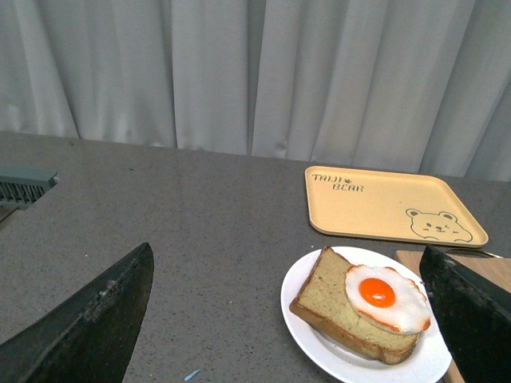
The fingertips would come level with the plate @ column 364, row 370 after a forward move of 0.111 meters.
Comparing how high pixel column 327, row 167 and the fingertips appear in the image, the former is higher.
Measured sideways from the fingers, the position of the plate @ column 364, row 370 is 0.102 meters right.
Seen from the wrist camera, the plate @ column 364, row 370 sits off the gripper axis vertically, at 0.249 meters down.
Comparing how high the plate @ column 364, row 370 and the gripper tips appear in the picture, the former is lower.
